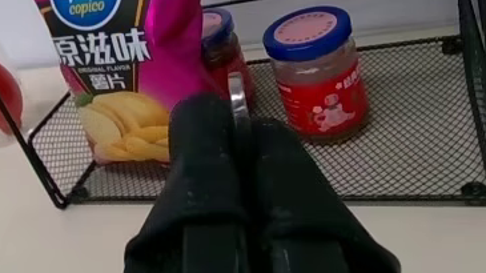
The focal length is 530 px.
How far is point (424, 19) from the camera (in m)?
0.47
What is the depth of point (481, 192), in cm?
29.1
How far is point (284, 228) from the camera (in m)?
0.06
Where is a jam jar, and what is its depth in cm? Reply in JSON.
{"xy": [310, 47], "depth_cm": 33.9}
